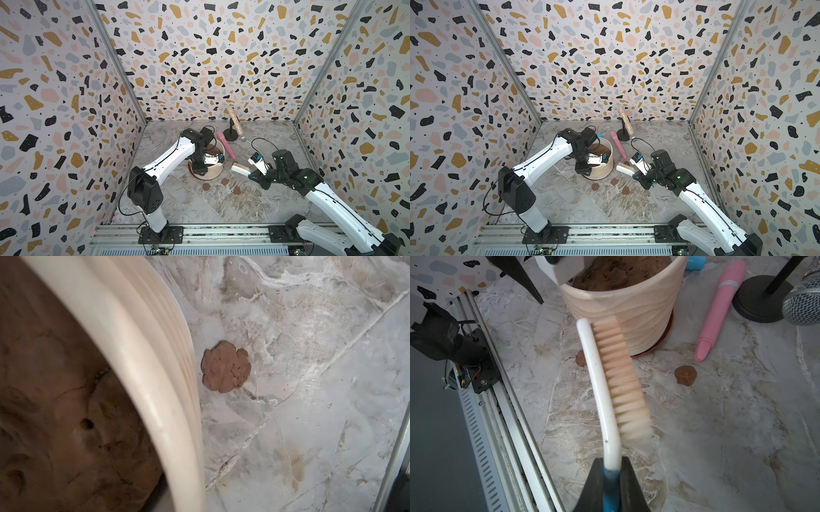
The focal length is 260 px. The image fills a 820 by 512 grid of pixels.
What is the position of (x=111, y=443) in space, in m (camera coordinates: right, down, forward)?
(-0.046, 0.028, 0.128)

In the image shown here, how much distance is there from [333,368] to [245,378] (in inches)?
3.26

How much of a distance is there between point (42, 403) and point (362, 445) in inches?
11.16

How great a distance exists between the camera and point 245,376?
23.4 cm

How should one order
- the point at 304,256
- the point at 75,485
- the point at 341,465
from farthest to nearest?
the point at 341,465
the point at 304,256
the point at 75,485

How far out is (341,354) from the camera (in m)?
0.232

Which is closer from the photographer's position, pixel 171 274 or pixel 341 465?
pixel 171 274

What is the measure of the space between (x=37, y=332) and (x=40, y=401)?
0.029 metres

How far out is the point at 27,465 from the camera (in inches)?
4.94

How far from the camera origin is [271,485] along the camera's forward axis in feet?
0.901

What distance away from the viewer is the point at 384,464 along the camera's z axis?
272 mm

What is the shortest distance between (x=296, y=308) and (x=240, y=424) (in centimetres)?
11.2

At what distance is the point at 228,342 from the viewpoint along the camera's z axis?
22.4 centimetres

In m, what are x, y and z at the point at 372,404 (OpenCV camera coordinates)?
(0.165, 0.019, 0.249)

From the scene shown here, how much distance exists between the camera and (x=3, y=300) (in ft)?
0.348

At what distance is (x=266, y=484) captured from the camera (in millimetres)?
274

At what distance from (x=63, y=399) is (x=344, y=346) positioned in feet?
0.732

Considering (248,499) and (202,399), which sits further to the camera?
(248,499)

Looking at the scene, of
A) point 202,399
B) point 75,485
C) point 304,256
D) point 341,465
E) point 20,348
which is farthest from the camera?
point 341,465

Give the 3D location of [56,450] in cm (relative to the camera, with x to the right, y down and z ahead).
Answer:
(-7.1, 3.0, 12.5)

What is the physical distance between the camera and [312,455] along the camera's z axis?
265 millimetres

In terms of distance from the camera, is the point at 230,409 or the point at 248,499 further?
the point at 248,499
